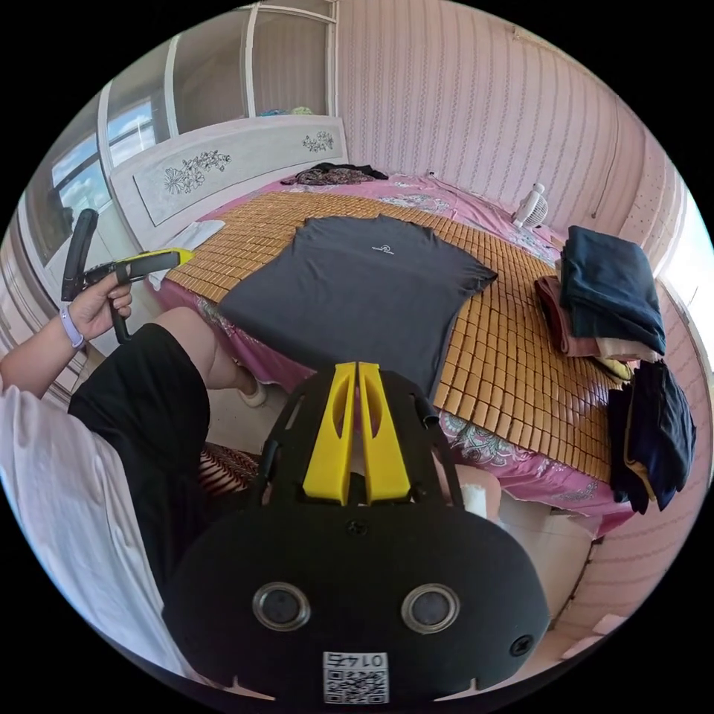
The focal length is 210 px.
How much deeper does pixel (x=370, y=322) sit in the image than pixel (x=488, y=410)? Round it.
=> approx. 8 cm
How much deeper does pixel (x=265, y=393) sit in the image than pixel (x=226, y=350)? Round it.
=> approx. 29 cm
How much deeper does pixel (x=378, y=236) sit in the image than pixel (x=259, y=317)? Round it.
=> approx. 17 cm
